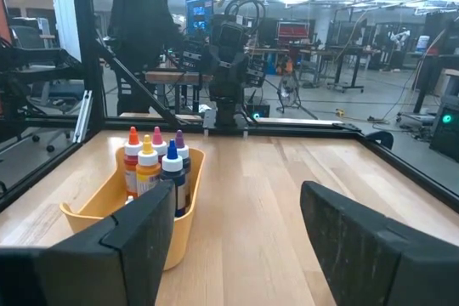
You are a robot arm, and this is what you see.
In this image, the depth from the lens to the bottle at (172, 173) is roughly 0.36 m.
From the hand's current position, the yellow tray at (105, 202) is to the left.
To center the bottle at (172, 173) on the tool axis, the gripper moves 0.06 m left and 0.10 m down.
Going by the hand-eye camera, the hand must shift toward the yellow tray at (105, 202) down.
